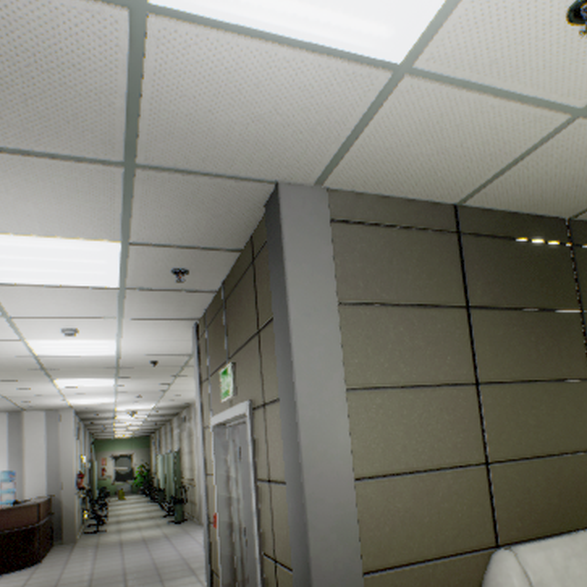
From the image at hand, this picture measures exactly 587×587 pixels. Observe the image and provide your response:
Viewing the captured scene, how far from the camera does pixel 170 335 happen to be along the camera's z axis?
6409 mm

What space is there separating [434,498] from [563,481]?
1.02m

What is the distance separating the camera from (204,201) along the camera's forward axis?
3.23 metres

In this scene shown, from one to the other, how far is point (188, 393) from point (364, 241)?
978cm

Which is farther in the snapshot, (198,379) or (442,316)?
(198,379)

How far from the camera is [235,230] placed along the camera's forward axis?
3.64 meters

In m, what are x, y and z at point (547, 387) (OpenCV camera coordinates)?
(1.72, 0.63, 3.31)

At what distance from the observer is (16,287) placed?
4.43m

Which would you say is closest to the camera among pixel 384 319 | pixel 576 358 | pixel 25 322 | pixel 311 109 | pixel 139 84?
pixel 139 84

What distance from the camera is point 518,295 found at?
3.45 m

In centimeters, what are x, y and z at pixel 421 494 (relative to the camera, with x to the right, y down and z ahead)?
(74, 116, 278)

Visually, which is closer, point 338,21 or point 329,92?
point 338,21

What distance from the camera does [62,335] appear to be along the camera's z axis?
6040 millimetres

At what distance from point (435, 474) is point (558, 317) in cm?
151

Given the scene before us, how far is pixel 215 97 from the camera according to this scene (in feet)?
7.79

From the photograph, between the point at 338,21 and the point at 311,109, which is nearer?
the point at 338,21

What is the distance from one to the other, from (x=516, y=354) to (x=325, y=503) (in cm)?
165

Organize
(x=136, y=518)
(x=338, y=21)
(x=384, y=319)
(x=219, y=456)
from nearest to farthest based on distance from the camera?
(x=338, y=21)
(x=384, y=319)
(x=219, y=456)
(x=136, y=518)

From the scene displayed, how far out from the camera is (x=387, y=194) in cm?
327

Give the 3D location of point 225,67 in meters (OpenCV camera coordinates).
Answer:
(-0.25, -0.85, 2.21)

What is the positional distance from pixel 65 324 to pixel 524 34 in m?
4.94

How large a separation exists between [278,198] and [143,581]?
7.01m

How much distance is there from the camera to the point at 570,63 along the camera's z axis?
226cm
